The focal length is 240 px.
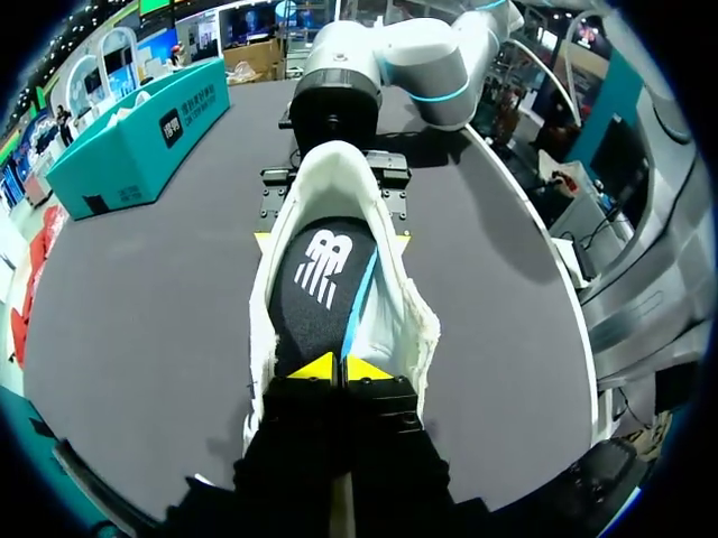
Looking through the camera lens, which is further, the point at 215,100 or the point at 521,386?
the point at 215,100

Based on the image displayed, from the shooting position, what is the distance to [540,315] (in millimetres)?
215

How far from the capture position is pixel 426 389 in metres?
0.171

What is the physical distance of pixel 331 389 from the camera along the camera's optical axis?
89 millimetres

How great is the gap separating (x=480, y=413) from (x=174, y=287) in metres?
0.319

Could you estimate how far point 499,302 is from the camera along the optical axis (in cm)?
22.1

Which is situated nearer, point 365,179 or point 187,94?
point 365,179

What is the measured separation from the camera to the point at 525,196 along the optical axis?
0.359 m

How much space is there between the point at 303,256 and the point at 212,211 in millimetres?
187

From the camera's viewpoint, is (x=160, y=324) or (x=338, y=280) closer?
(x=338, y=280)

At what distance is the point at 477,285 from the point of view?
23.0 centimetres

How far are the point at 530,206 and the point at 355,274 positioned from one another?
0.406 metres

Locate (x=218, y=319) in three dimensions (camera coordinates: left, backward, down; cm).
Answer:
(11.6, -18.6, 4.8)

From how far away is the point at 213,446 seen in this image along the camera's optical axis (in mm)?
126

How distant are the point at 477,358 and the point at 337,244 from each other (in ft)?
0.545

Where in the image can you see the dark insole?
(324, 275)

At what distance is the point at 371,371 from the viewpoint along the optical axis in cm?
10.2

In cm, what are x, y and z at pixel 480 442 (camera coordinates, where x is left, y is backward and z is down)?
(-11.7, -14.2, 15.6)
